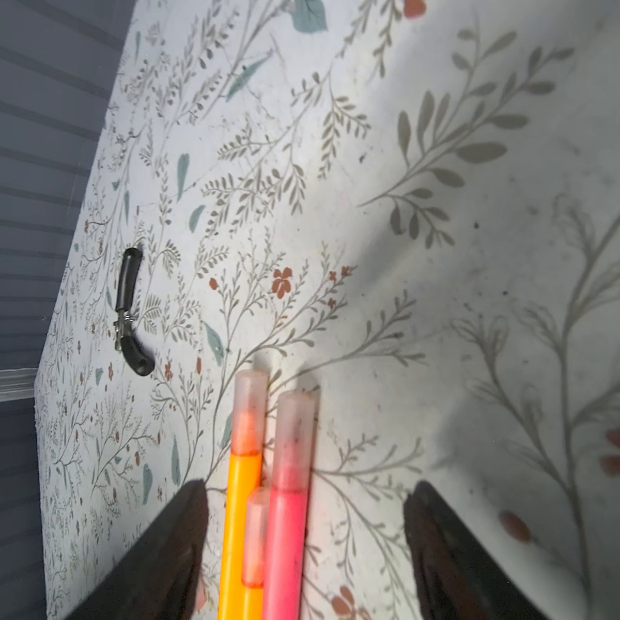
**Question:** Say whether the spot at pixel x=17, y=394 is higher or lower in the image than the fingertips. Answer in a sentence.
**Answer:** The spot at pixel x=17, y=394 is higher in the image.

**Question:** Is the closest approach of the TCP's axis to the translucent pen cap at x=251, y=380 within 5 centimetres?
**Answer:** yes

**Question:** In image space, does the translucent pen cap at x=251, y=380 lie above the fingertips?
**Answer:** Yes.

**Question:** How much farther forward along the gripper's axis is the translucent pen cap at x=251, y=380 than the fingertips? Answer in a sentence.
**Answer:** The approach-axis offset between the TCP and the translucent pen cap at x=251, y=380 is 6.9 centimetres.

